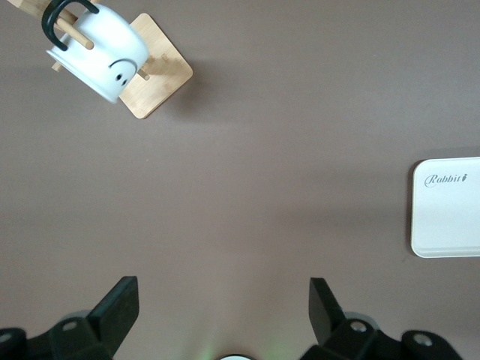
Checking alignment with the white cup: does the arm go left or right? left
how far to the black handle from the fingertips
Give it in cm. Digits only. 34.4
How far ahead of the fingertips is the white cup, measured along the gripper's pointing direction in cm? Digits only. 19.9
Find the gripper-frame vertical offset from the pointing axis to the white cup. Give it in cm. Digits only. Use signs: + is up. +18.5
